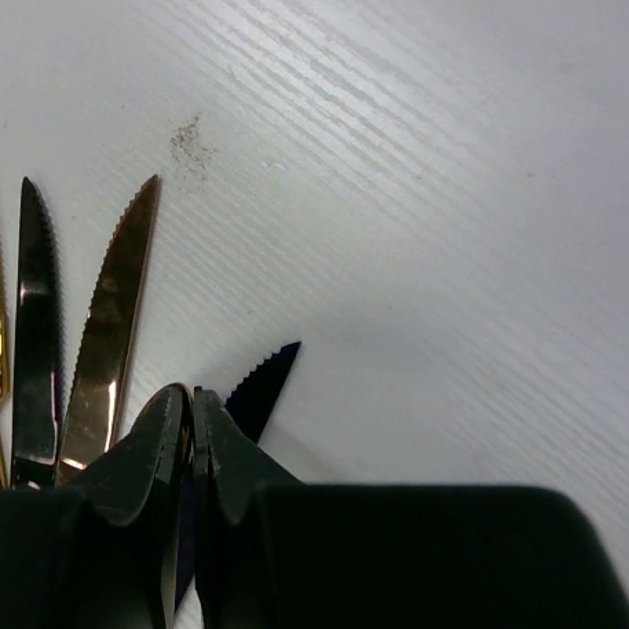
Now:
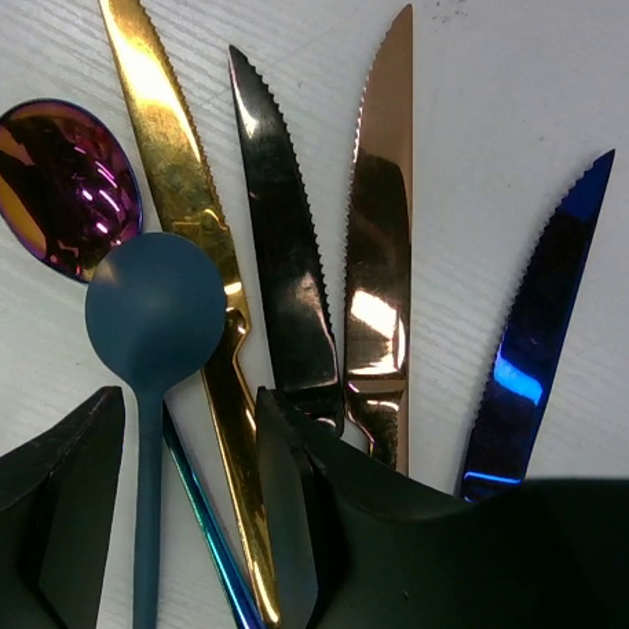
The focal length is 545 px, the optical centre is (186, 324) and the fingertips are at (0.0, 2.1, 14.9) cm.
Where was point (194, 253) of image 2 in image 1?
out of view
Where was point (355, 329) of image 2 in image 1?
[73, 425]
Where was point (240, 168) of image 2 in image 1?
[16, 272]
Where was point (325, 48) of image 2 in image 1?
[92, 195]
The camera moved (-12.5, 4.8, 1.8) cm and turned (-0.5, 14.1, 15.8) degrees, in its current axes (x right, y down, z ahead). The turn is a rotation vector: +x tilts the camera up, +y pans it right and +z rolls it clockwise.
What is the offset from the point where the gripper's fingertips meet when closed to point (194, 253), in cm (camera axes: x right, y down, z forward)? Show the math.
Same point in image 1: out of view, so can't triangulate
Depth ≈ 15.3 cm
Right of the camera = (x - centre x) · depth / focal length = (194 - 186) · 15.3 / 545 = 0.2 cm
Down from the camera = (y - centre y) · depth / focal length = (253 - 324) · 15.3 / 545 = -2.0 cm
Offset = (right, down, depth) - fingertips = (0.2, -2.0, 15.3) - (0.0, 2.1, 14.9) = (0.2, -4.1, 0.4) cm
Would the fingertips close on that exact spot? no
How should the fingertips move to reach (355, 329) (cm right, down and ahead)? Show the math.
Same point in image 1: (73, 425)
Lens distortion: small
With the camera's turn undone = (73, 425) rotated by (0.5, -14.1, -15.8) degrees = (-40, 476)
Parallax in x = -40 - 355 = -395 px
Pixels from centre = -40 - 186 = -226 px
Depth = (focal length · move right - pixels from centre · move ahead) / parallax = (545 · (-12.5) - (-226) · 1.8) / (-395) = (-6812.5 - (-406.8)) / (-395) = -6405.7 / (-395) = 16.2 cm
Right of the camera = (x - centre x) · depth / focal length = (355 - 186) · 16.2 / 545 = 5.0 cm
Down from the camera = (y - centre y) · depth / focal length = (329 - 324) · 16.2 / 545 = 0.1 cm
Offset = (right, down, depth) - fingertips = (5.0, 0.1, 16.2) - (0.0, 2.1, 14.9) = (5.0, -2.0, 1.3) cm
Would the fingertips close on that exact spot? no
